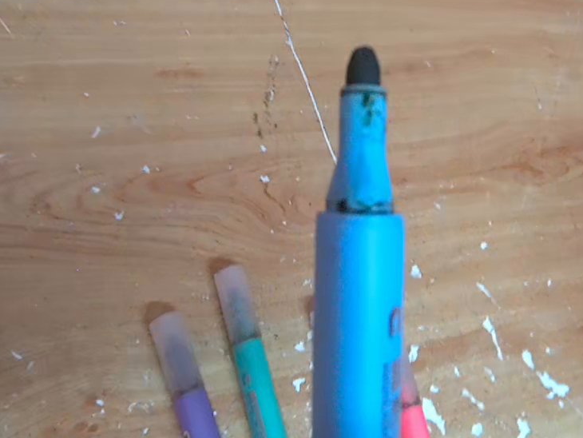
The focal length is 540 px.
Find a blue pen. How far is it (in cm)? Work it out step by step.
Location: (360, 228)
Edges: (313, 369), (397, 371)
Size in pixels = √((397 - 313)² + (371 - 369)²) = 84 px
Physical size ≈ 1.3 cm
Distance = focal length · physical size / size in pixels = 540 · 1.3 / 84 = 8.4 cm
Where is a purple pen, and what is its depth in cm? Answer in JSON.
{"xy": [168, 332], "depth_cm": 25.6}
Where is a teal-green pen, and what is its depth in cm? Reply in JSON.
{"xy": [264, 419], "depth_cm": 25.0}
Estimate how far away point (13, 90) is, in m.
0.289
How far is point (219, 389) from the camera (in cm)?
26.1
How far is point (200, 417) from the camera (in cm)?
24.2
